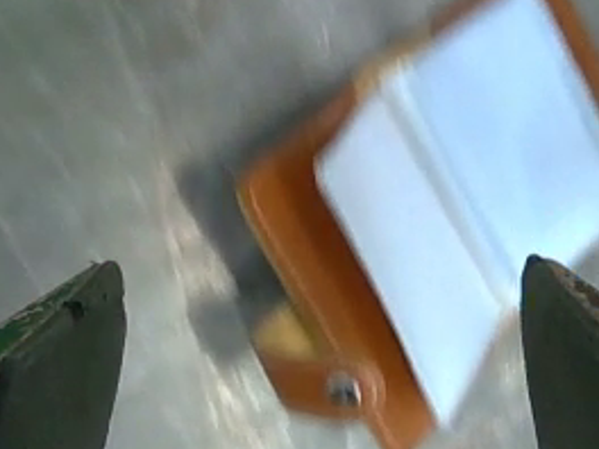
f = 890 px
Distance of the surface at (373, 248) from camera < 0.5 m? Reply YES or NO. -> YES
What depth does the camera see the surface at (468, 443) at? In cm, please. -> 31.7 cm
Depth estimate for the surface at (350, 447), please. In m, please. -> 0.297 m
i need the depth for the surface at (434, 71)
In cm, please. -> 29.9 cm
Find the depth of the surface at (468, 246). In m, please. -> 0.302 m
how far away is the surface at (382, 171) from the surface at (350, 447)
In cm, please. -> 9.3 cm
